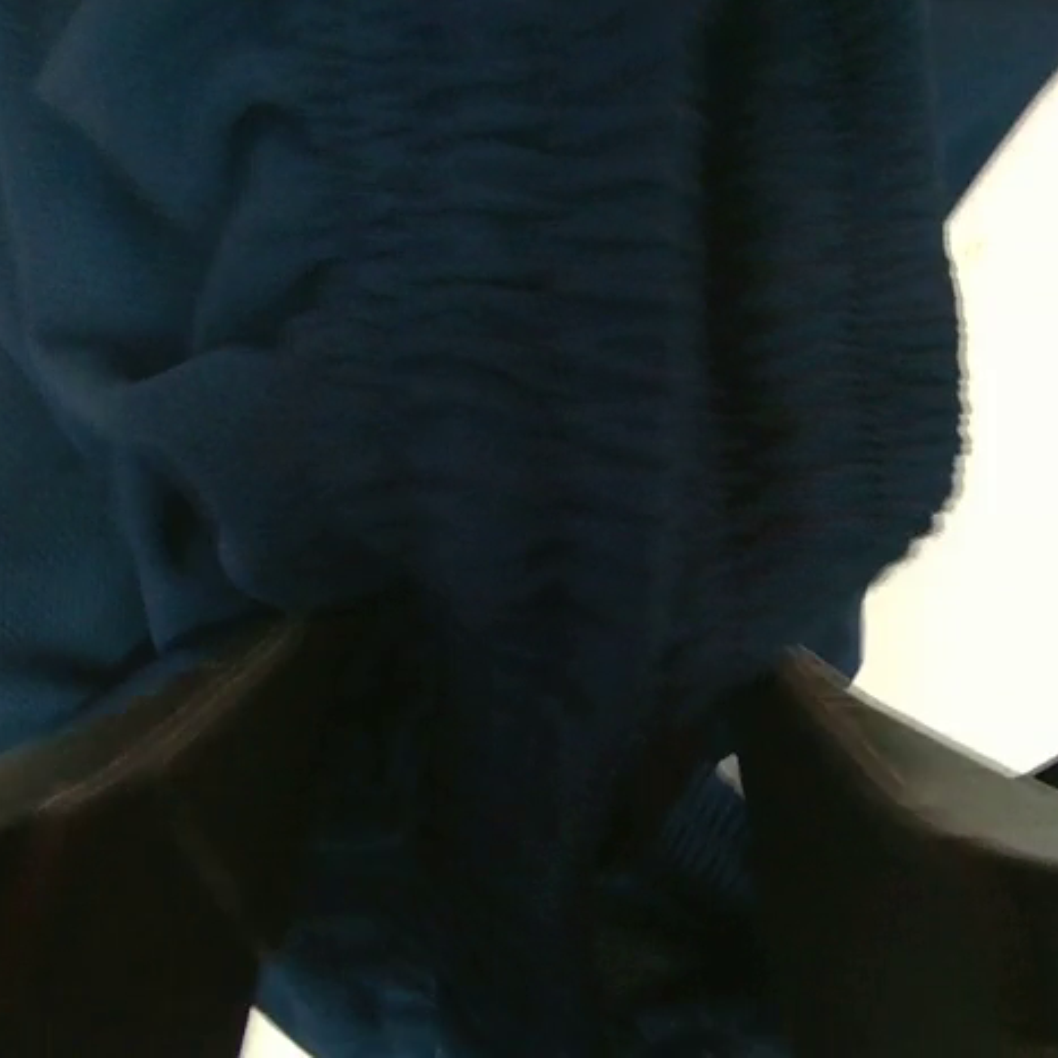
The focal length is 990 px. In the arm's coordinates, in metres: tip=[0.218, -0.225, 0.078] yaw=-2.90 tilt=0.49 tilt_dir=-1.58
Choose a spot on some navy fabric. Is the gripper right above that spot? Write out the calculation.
Navy fabric: at (490, 311)
Spot straight below the gripper: (526, 634)
Gap right in the image ≈ -0.004 m
Gap up in the image ≈ 0.049 m
Image right, in the arm's axes = (cos(yaw), sin(yaw)) = (cos(-2.90), sin(-2.90)) = (-0.971, -0.239)
Image up, in the arm's axes = (-sin(yaw), cos(yaw)) = (0.239, -0.971)
Move = gap right × image right + gap up × image up = -0.004 × (-0.971, -0.239) + 0.049 × (0.239, -0.971) = (0.016, -0.047) m
New position = tip + move = (0.218, -0.225) + (0.016, -0.047) = (0.234, -0.272) m
Distance to move = √(0.016² + (-0.047)²) = 0.050 m
Lined up (within 0.02 m)? 0.050 ≥ 0.02, so no
